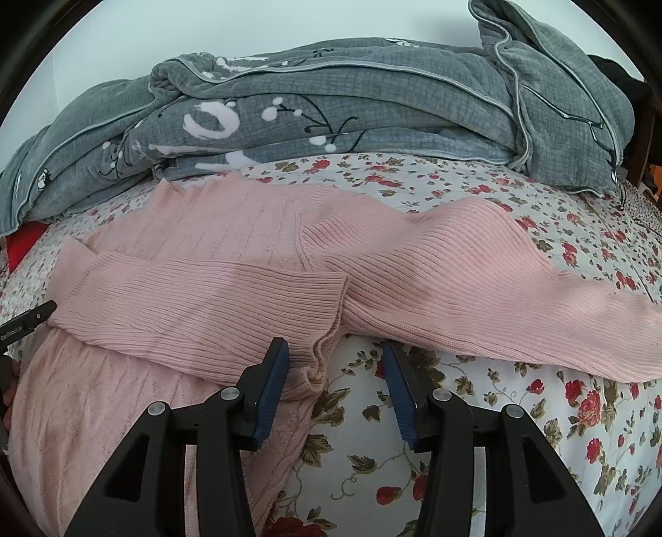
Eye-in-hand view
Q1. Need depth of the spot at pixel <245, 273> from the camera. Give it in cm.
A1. ~15.4 cm.

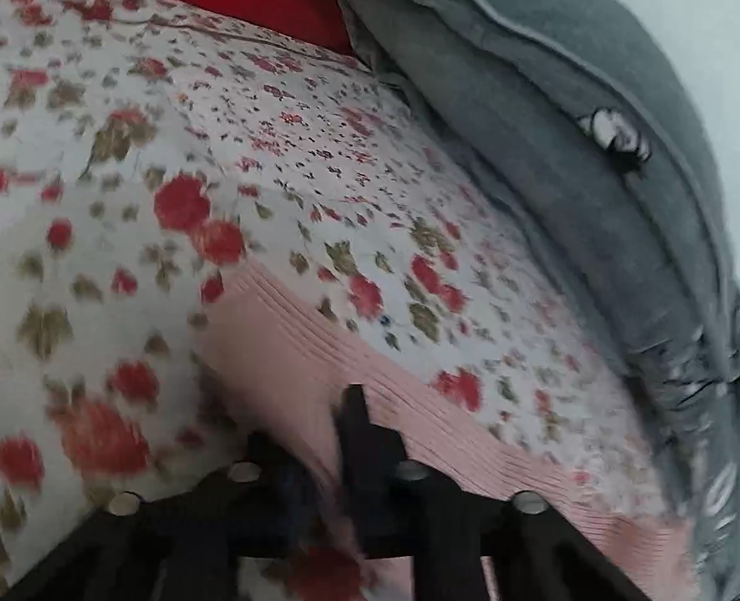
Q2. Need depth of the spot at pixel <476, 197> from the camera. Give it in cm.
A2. ~38.5 cm.

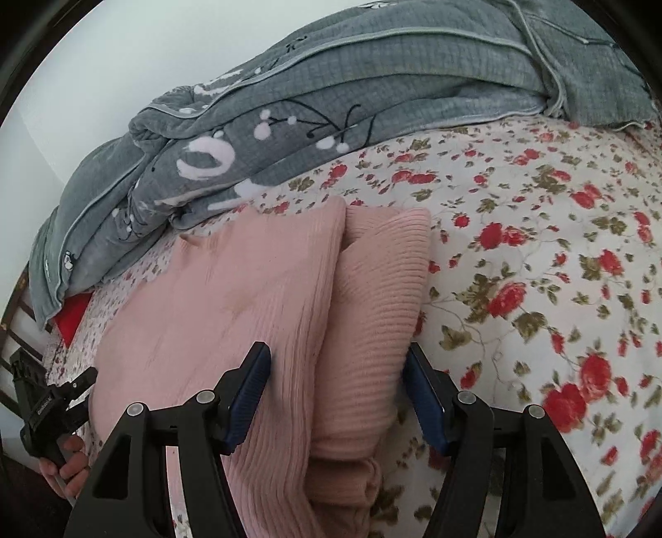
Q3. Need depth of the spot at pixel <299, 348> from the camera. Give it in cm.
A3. ~10.8 cm.

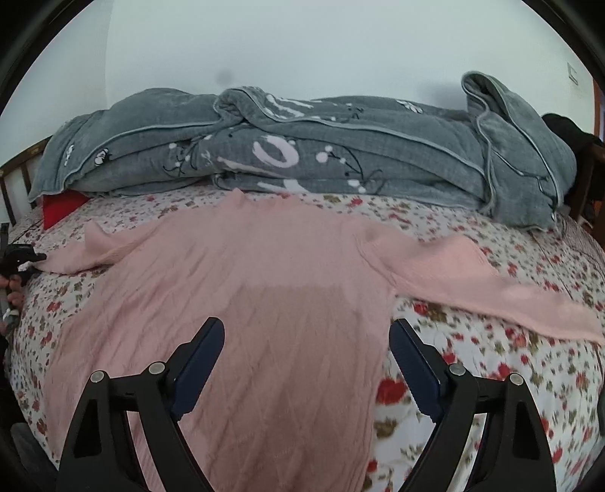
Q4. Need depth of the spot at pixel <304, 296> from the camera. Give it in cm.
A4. ~21.8 cm.

